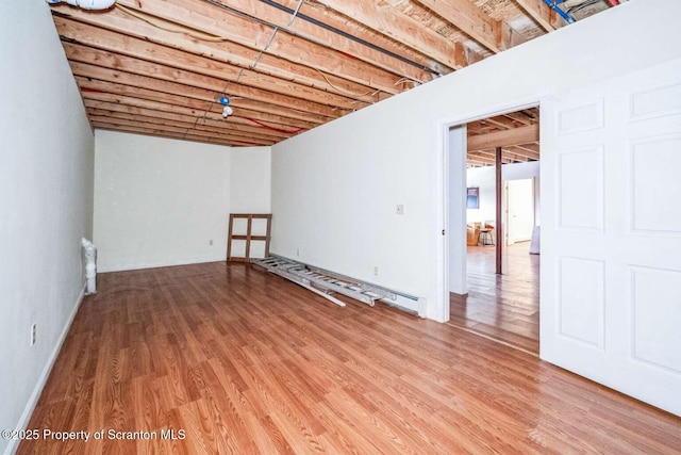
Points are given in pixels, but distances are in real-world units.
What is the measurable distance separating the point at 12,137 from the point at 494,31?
324 centimetres

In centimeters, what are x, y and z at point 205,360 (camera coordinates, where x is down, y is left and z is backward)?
(102, 104, -232)

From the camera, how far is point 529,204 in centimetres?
1017

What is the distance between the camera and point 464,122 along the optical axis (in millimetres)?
2912

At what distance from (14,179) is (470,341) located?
325cm

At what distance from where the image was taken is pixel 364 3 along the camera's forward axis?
2.19 m

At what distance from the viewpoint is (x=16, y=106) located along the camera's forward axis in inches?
59.5

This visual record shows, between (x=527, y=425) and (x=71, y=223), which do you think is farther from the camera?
(x=71, y=223)

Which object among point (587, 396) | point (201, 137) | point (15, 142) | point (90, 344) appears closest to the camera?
point (15, 142)

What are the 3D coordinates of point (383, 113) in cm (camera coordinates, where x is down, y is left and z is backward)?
(-139, -53, -370)

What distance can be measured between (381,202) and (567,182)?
77.2 inches

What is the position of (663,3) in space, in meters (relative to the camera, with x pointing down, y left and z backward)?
(-1.28, -1.85, -1.73)

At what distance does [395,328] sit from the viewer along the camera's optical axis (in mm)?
2953

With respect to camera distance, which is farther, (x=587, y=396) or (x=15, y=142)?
(x=587, y=396)

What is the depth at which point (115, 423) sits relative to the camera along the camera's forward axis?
64.0 inches

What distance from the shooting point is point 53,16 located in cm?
228

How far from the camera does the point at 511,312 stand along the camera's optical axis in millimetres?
3391

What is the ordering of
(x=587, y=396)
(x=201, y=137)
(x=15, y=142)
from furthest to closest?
(x=201, y=137) → (x=587, y=396) → (x=15, y=142)

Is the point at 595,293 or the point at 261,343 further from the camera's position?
the point at 261,343

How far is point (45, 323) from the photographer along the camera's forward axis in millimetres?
2082

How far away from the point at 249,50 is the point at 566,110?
2.69 metres

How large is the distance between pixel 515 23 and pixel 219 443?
357cm

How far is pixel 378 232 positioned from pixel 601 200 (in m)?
2.23
